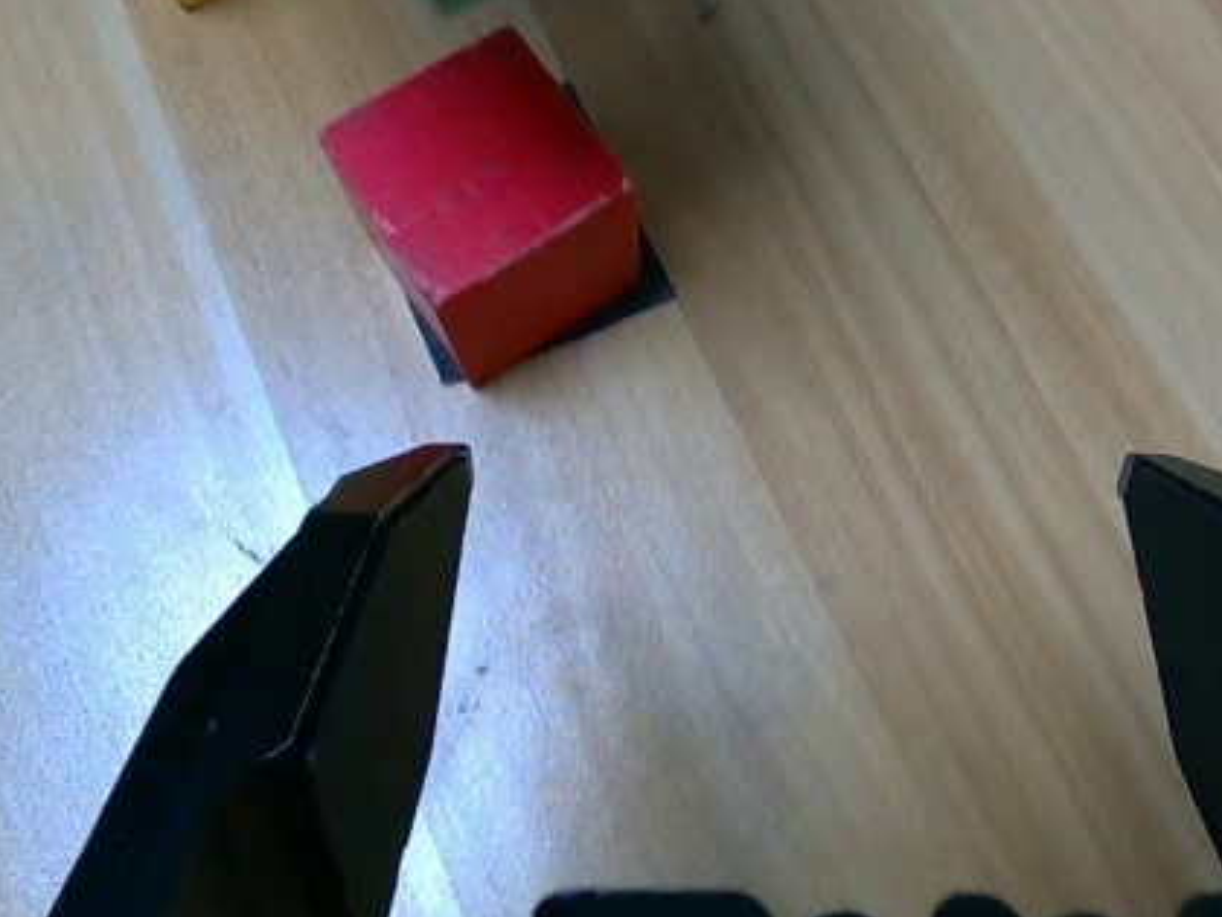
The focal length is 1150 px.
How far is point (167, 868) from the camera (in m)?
0.07
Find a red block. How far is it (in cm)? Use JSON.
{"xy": [498, 208], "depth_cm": 19.3}
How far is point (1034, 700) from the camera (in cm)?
20.1
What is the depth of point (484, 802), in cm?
19.5
